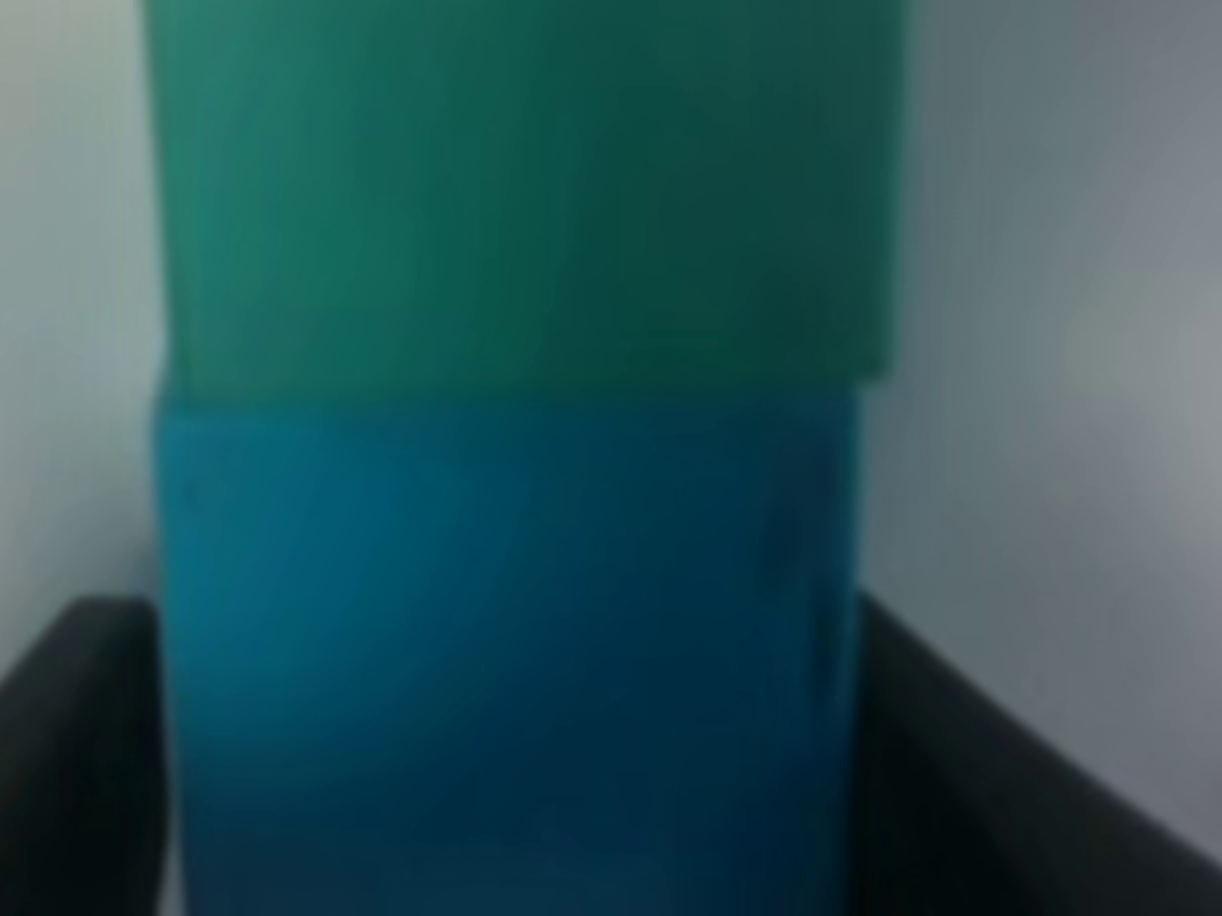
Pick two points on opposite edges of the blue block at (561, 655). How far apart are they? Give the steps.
Physical size ≈ 4.8 cm
Edge pixels: (166, 655), (852, 655)
Size in the image = 852 - 166 = 686 px
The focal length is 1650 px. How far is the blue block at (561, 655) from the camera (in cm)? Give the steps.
Depth = focal length · physical size / size in the image = 1650 · 4.8 / 686 = 11.5 cm
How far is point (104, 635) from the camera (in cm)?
12.4
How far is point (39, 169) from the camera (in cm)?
12.5
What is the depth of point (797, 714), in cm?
11.7
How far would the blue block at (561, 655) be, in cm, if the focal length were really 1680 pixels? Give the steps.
Depth = focal length · physical size / size in the image = 1680 · 4.8 / 686 = 11.8 cm
